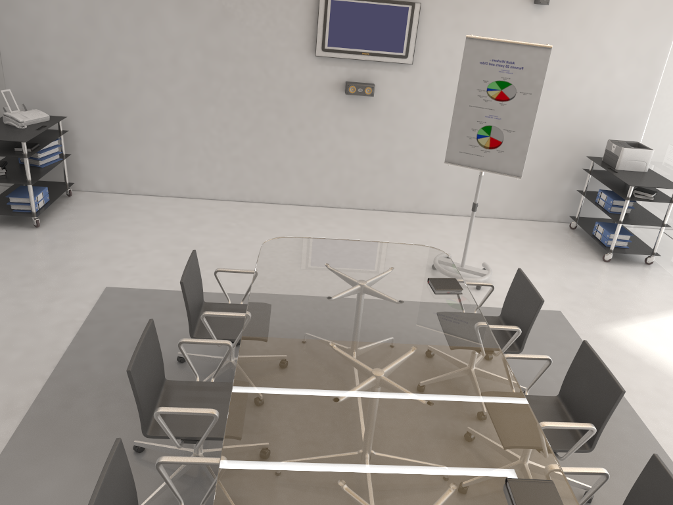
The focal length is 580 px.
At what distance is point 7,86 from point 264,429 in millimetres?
5329

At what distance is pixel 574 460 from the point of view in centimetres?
341

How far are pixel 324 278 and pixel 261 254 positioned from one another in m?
0.50

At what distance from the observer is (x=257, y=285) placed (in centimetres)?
348

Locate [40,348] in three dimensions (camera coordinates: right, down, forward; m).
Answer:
(-1.99, 0.65, 3.91)

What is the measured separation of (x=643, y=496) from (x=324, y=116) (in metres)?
4.82

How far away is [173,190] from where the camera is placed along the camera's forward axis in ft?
21.5

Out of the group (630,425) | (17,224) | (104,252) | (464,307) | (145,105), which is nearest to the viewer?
(464,307)

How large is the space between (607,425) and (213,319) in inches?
102

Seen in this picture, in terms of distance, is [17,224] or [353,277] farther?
[17,224]

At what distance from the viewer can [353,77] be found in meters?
6.12

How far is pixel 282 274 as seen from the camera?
363 centimetres

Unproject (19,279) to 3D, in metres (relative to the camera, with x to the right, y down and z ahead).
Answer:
(-2.55, 0.22, 4.69)

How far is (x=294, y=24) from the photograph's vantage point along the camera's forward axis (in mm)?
5869

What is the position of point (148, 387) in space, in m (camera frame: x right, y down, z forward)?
(-0.89, 0.64, 2.78)

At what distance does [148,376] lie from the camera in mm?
2781

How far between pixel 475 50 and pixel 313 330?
111 inches

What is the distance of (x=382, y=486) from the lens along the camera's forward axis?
219 cm

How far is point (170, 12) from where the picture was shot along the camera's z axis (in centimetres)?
577

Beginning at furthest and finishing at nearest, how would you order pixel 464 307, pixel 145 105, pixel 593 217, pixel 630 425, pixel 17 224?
pixel 593 217 → pixel 145 105 → pixel 17 224 → pixel 630 425 → pixel 464 307

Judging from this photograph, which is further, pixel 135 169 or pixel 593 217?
pixel 593 217

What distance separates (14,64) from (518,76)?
4.91m

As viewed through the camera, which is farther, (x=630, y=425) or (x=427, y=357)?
(x=630, y=425)
